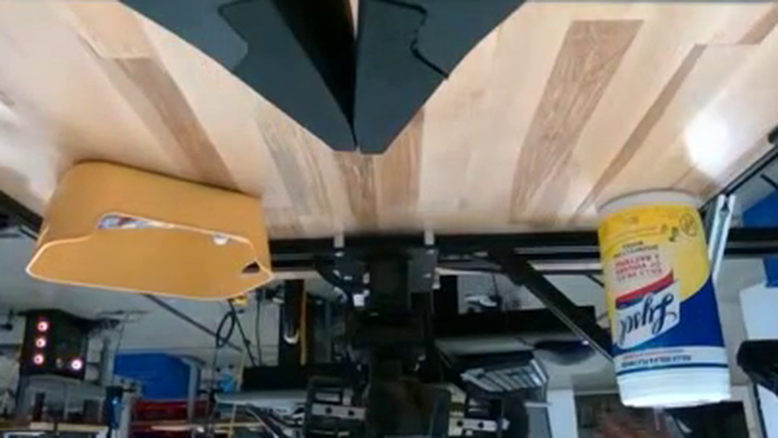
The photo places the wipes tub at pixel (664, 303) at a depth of 61.4 cm.
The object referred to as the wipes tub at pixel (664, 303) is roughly 21.7 cm long.
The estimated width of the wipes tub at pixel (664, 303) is 10.7 cm.
